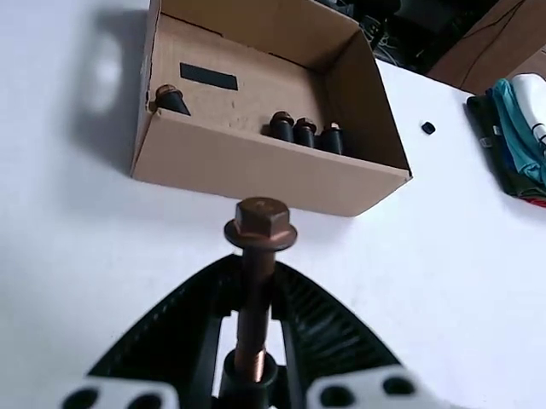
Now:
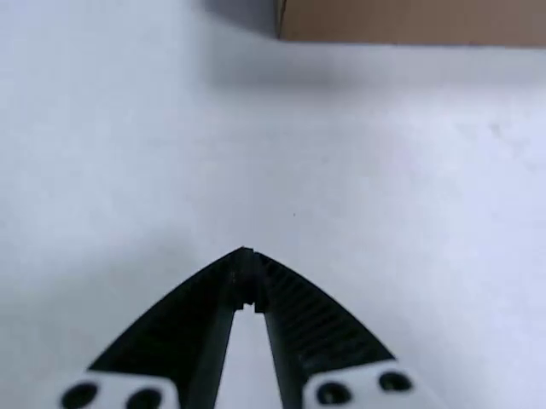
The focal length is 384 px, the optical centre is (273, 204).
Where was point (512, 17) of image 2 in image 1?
[303, 195]
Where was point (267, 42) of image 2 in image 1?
[121, 178]
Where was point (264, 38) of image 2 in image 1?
[118, 174]
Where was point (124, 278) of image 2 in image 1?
out of view
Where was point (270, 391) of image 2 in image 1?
out of view
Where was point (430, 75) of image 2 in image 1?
hidden
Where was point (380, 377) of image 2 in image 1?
on the gripper
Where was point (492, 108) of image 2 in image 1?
[289, 254]
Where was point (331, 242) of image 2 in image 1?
hidden
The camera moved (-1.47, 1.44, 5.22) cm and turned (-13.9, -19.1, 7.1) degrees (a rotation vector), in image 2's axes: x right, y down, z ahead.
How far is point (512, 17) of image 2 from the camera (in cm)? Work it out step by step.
In image 1: (303, 195)
Lens distortion: small
Corrected for the turn = (303, 195) rotated by (13.9, 19.1, -7.1) degrees = (437, 81)
Shift in x = 437 - 512 = -75 px
Pixels from centre = 437 - 273 = 164 px
Depth = (focal length * move right - pixels from centre * move ahead) / shift = (384 * (-1.47) - 164 * 5.22) / (-75) = (-564.48 - 856.08) / (-75) = -1420.56 / (-75) = 18.9 cm
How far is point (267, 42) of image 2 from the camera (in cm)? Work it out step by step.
In image 1: (121, 178)
Lens distortion: small
Corrected for the turn = (121, 178) rotated by (13.9, 19.1, -7.1) degrees = (246, 97)
Shift in y = 97 - 42 = 55 px
Pixels from centre = 97 - 204 = -107 px
Depth = (focal length * move down - pixels from centre * move ahead) / shift = (384 * 1.44 - (-107) * 5.22) / 55 = (552.96 - (-558.54)) / 55 = 1111.5 / 55 = 20.2 cm
